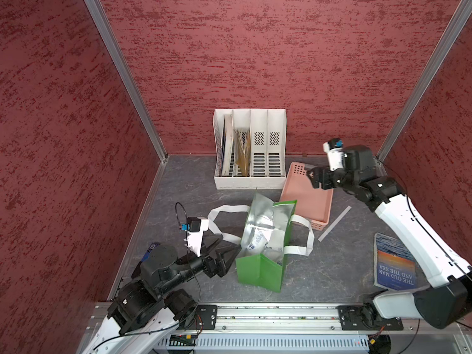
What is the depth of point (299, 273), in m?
0.85
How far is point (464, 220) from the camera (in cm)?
75.8
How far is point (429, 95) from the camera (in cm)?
91.8
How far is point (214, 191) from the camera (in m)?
1.08
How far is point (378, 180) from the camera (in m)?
0.53
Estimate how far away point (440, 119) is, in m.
0.86
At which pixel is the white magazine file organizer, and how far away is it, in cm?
(251, 153), 122.1 cm
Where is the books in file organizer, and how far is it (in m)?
(232, 139), 0.956 m
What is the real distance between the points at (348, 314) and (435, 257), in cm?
45.1
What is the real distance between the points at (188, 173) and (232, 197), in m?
0.28
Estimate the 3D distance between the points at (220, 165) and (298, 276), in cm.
59.4
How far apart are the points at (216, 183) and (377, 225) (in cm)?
73.2
